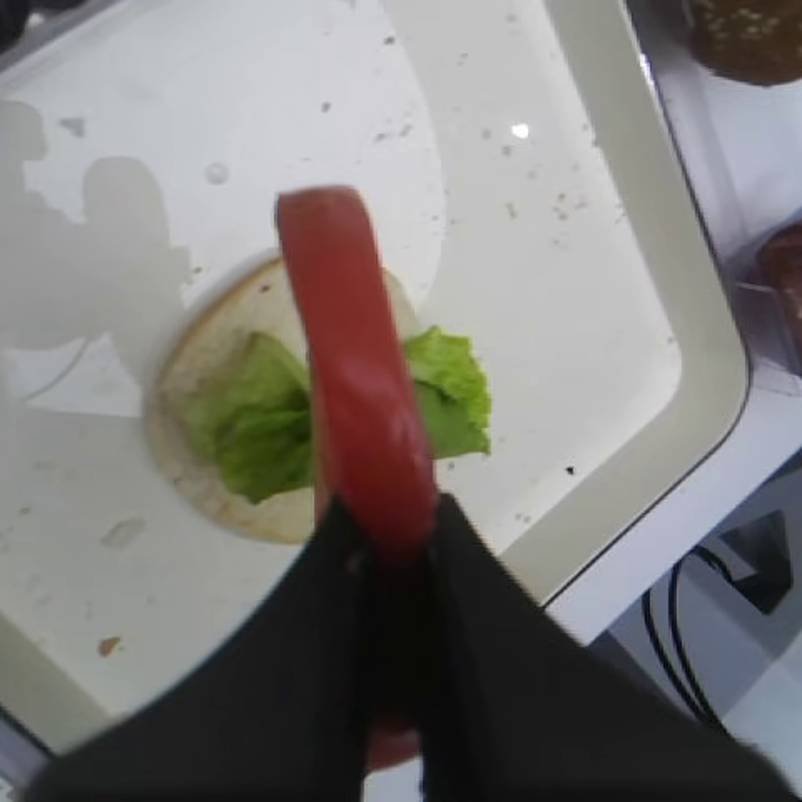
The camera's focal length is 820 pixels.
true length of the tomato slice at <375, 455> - 49mm
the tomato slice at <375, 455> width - 11mm
